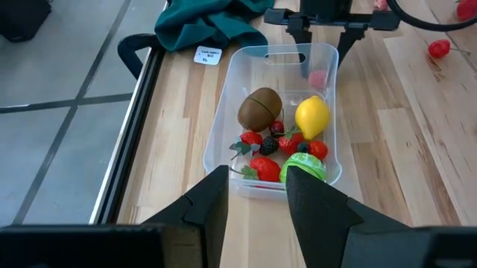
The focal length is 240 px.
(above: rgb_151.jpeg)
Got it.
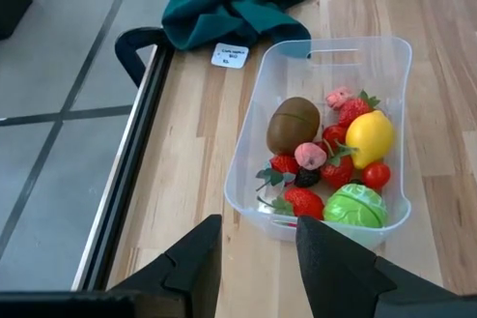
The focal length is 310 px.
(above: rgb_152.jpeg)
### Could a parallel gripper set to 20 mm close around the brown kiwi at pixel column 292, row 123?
No

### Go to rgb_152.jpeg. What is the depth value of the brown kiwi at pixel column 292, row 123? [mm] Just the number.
309

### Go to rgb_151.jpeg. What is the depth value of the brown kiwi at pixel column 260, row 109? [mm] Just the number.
317

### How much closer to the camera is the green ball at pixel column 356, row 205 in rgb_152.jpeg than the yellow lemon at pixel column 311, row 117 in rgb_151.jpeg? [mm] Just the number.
55

